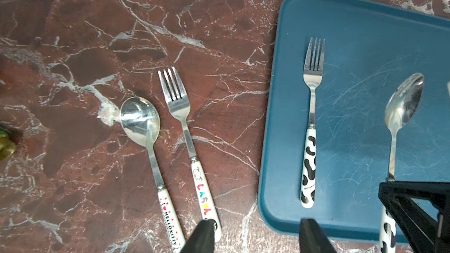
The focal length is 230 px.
sideways and up-down fingertip shift to the blue tray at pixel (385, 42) (inches; use signs: + is right and down) = 6.6, -0.4
fingertip plane to the blue tray (inches) = 9.3
forward reach from fingertips to the fork at pixel (174, 90) (inches) = 6.8
the fork at pixel (174, 90) lateral displacement from the fingertips (inches; count right as positive) = -3.6
